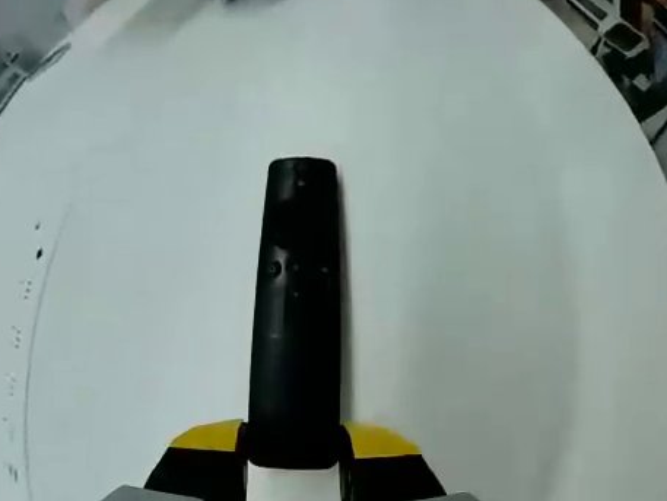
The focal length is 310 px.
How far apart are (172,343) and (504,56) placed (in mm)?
361

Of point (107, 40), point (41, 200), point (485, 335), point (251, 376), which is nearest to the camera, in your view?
point (251, 376)

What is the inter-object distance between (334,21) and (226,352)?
1.009ft

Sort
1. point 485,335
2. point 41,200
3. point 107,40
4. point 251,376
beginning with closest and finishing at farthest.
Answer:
point 251,376
point 485,335
point 41,200
point 107,40

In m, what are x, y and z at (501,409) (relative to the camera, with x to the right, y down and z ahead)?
(0.089, 0.079, 0.127)

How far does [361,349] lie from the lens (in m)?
0.143

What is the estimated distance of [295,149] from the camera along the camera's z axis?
187 millimetres

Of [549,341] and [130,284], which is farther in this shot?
[130,284]

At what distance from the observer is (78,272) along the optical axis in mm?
166

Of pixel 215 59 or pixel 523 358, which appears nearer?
pixel 523 358

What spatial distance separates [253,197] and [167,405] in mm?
129

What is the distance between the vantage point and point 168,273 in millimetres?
162

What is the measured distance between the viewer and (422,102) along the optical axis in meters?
0.197

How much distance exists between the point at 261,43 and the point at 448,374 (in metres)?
0.303

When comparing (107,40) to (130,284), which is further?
(107,40)

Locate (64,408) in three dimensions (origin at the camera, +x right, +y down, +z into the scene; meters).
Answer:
(-0.182, 0.108, 0.131)

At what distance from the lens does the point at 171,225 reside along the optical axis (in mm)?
173

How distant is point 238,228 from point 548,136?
235mm

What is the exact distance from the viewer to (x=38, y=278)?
168 mm

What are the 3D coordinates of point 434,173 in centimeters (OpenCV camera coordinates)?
(6.1, -4.6, 17.5)

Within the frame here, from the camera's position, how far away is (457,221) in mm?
164

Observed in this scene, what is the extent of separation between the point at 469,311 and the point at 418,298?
0.029 metres

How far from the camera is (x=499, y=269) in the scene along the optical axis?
0.153 metres
